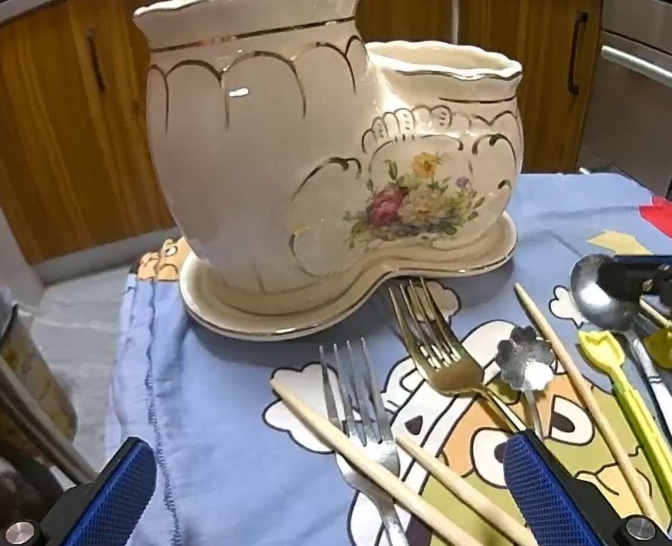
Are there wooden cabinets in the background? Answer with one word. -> Yes
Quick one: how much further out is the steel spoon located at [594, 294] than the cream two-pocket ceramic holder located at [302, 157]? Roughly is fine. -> Close to 80 mm.
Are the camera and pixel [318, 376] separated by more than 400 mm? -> nope
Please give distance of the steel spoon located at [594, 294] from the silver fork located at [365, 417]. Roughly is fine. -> Looks like 152 mm.
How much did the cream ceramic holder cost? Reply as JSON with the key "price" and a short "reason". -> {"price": null, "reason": "The photo does not show what the holder cost, so I can't tell."}
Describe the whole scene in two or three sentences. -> A cream ceramic holder with a floral design and gold trim stands on a blue cloth printed with cartoon figures. In front of it lie forks, spoons, wooden sticks that look like chopsticks, and a yellow-green utensil. Wooden cabinets are visible in the background, and blue gripper fingers show at the bottom of the photo.
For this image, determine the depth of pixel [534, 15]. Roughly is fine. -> Somewhere near 645 mm.
